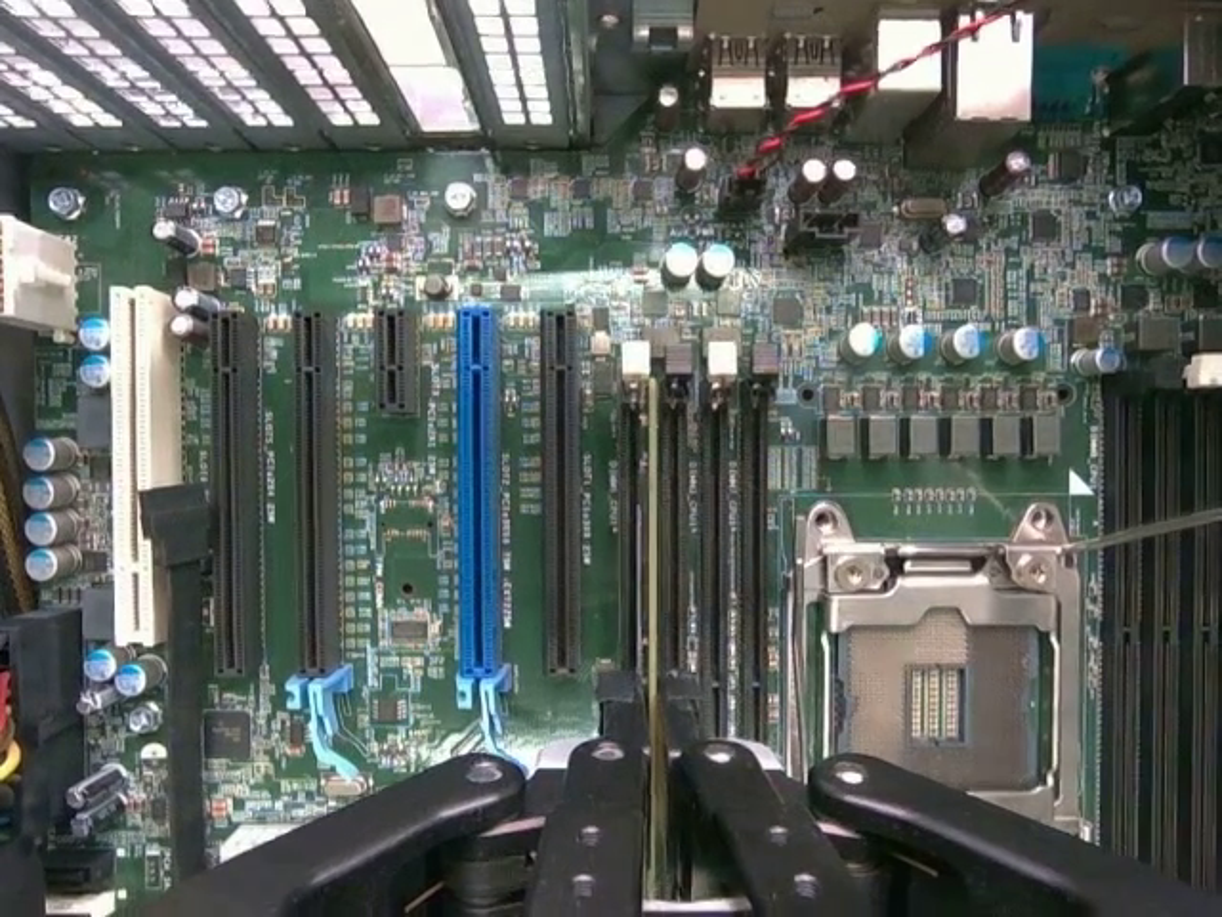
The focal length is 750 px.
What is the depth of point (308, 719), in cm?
19.5
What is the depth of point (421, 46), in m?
0.15
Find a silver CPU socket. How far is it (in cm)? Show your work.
Pixel: (948, 667)
Edges: (812, 667), (1079, 667)
Apparent size = 1079 - 812 = 267 px
Physical size ≈ 7.0 cm
Distance from the camera = focal length · physical size / apparent size = 750 · 7.0 / 267 = 19.7 cm
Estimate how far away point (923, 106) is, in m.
0.17
